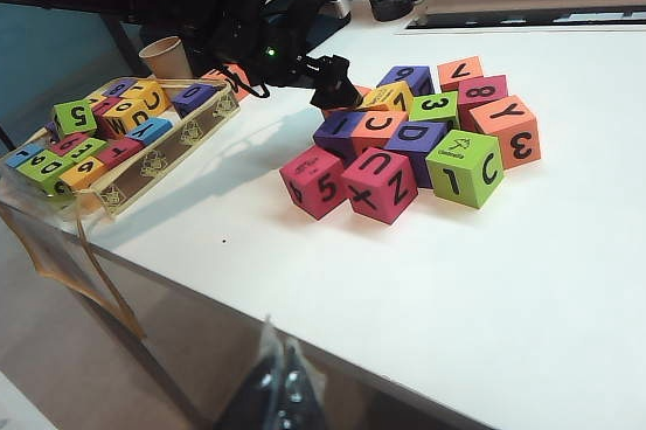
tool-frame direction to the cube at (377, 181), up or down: down
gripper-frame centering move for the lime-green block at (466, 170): 13 cm right, 19 cm down
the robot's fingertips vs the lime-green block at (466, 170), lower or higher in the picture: lower
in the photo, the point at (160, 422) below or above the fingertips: below
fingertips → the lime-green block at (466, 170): 41 cm
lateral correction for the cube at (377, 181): right
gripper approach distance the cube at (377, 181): 35 cm
